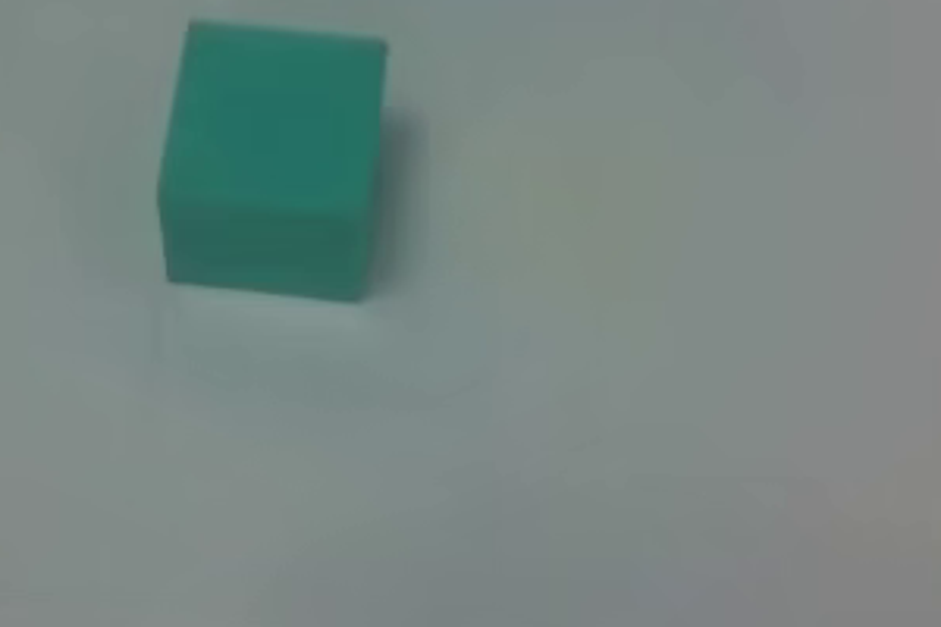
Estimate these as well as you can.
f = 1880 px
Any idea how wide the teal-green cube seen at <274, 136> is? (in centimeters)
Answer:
Approximately 4.0 cm.
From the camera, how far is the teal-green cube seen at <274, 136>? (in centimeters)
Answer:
35.4 cm.
